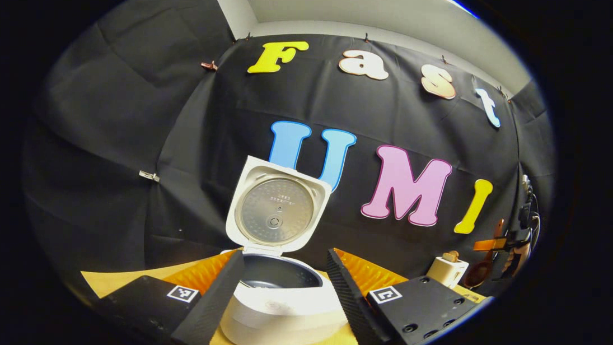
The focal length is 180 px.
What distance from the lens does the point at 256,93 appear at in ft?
2.396

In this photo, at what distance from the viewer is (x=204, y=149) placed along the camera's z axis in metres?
0.738

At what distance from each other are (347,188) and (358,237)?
225 millimetres

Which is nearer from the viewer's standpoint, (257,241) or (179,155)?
(257,241)

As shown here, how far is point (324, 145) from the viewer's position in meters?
0.666

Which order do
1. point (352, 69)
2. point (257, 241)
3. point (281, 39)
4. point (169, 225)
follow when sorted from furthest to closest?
point (281, 39) → point (352, 69) → point (169, 225) → point (257, 241)

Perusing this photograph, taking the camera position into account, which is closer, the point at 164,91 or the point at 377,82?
the point at 164,91

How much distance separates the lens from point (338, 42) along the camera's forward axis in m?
0.749

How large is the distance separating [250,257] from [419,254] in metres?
0.657

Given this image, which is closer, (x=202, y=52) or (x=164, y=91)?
(x=164, y=91)

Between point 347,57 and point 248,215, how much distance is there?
914mm

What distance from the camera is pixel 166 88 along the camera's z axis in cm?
51.1

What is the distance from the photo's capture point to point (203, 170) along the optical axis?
736 mm

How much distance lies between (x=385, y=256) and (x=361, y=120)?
0.628 metres

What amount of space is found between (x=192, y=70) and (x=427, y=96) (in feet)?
3.758

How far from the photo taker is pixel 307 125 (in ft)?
2.232

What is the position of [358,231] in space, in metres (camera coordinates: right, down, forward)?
(0.206, 0.255, 0.642)

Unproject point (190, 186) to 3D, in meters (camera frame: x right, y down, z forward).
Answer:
(-0.534, 0.074, 0.700)

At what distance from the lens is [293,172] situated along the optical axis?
42.7 centimetres

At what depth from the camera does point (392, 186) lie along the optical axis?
0.616 meters

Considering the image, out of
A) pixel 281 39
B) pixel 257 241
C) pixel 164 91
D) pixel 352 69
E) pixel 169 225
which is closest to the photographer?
pixel 257 241

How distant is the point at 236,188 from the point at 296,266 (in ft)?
0.915

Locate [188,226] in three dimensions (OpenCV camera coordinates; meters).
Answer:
(-0.546, 0.296, 0.677)
